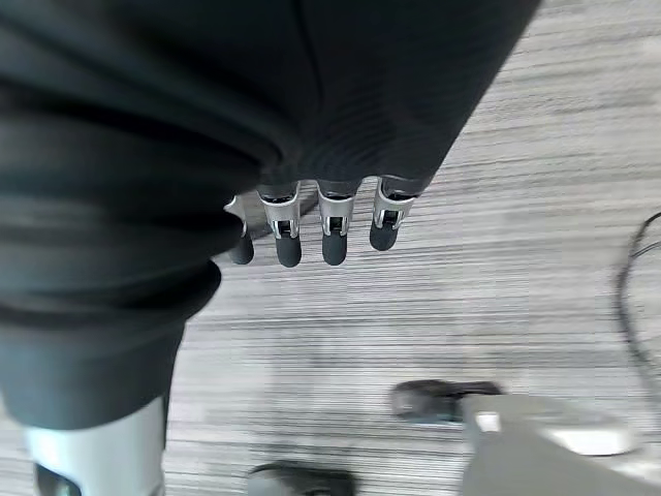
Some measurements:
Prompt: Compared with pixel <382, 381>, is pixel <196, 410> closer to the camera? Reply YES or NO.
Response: NO

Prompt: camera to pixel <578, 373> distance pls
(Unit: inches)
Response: approximately 22.8 inches

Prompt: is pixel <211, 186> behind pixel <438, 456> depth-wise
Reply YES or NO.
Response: NO

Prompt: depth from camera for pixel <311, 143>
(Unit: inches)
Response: approximately 3.4 inches

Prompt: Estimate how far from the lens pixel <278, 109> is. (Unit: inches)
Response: approximately 2.6 inches

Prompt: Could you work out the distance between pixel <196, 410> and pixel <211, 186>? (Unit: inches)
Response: approximately 36.6 inches

